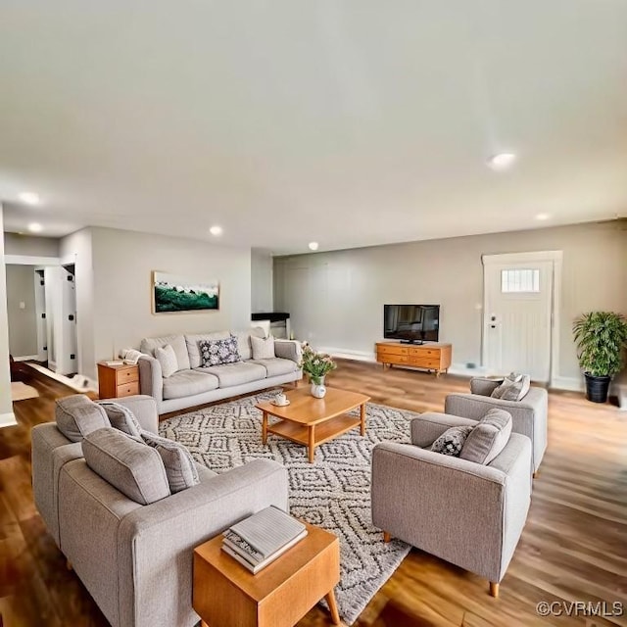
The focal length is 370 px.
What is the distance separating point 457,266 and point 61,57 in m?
6.17

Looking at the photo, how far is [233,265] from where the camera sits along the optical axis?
689 centimetres

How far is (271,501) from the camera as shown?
5.84 ft

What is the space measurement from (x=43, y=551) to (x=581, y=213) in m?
6.00

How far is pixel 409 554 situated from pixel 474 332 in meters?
4.98

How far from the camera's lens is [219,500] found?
5.15 feet

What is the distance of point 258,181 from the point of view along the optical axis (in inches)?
127

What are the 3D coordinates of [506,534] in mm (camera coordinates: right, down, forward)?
(885, 1016, 1714)

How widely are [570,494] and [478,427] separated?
1.39m

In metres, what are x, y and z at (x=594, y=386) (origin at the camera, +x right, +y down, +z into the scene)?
(3.73, 0.97, 4.95)

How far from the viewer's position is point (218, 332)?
19.4 ft

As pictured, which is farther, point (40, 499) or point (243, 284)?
point (243, 284)

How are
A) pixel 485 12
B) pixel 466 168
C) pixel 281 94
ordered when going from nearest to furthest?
pixel 485 12
pixel 281 94
pixel 466 168

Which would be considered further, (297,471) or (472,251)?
(472,251)

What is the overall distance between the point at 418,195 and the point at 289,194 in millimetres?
1275

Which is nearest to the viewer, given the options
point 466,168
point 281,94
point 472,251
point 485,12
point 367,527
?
point 485,12

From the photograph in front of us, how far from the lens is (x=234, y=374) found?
16.1 ft

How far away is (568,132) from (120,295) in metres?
5.34

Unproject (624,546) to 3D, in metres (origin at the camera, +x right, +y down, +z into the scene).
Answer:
(1.80, 1.35, 2.16)

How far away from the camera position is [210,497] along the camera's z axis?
5.11ft

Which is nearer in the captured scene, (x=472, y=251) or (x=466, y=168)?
(x=466, y=168)

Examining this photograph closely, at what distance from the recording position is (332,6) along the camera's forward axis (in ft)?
4.22

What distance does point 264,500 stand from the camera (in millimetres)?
1737
